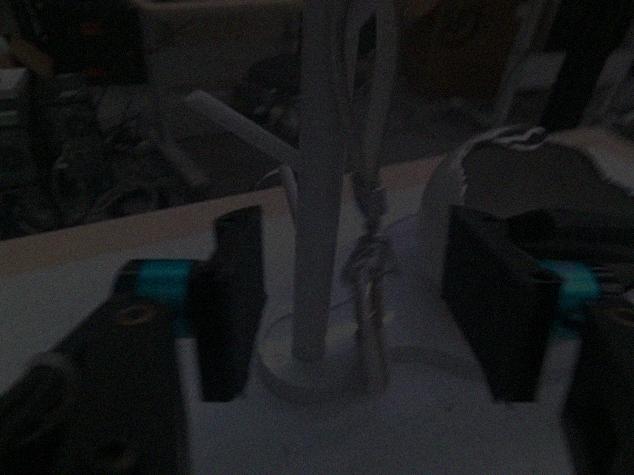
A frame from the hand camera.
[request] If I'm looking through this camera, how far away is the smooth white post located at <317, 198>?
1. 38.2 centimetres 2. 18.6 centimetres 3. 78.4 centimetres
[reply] 2.
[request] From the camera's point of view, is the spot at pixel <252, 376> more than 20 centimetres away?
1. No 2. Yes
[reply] 2.
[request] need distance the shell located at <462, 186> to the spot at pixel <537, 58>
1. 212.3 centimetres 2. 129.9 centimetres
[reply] 1.
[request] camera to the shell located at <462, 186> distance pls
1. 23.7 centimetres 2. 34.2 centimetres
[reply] 1.
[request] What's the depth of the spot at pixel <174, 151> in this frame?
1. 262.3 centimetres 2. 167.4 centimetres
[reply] 2.
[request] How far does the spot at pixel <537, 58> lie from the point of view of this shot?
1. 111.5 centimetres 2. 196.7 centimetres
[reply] 2.
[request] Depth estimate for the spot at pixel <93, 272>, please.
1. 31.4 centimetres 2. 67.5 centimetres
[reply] 1.
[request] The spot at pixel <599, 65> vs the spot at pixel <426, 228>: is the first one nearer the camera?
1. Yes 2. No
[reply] 2.
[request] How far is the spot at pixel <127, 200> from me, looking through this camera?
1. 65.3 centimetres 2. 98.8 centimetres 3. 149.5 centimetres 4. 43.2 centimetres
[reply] 3.
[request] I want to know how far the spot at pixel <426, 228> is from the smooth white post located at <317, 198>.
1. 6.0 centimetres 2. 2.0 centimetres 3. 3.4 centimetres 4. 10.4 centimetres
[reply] 4.
